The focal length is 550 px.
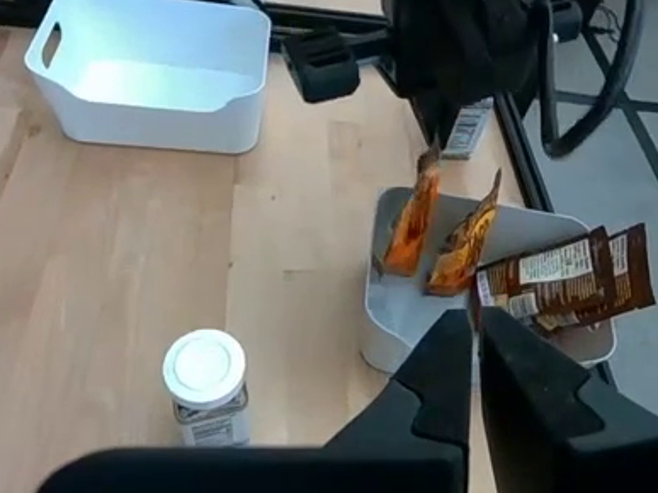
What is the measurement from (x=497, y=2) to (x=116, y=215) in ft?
1.22

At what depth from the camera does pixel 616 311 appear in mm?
388

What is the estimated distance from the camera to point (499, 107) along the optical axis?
0.64 meters

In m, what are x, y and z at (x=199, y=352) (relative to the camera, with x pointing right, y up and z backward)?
(-0.072, -0.061, -0.331)

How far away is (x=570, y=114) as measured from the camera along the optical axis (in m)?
1.98

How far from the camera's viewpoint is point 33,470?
1.276ft

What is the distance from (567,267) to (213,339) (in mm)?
288

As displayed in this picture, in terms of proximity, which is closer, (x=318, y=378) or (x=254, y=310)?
(x=318, y=378)

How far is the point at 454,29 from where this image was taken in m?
0.28

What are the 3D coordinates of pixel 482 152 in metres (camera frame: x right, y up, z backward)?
(0.174, 0.108, -0.608)

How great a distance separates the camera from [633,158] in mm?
1883

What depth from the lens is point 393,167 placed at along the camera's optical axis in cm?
58.0

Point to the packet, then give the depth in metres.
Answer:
[410,225], 0.417 metres

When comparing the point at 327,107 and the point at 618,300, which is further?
the point at 327,107

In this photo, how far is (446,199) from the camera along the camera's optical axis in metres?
0.46

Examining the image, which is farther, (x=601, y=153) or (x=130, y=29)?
(x=601, y=153)

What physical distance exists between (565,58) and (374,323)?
2.21 metres

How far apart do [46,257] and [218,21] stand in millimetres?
283
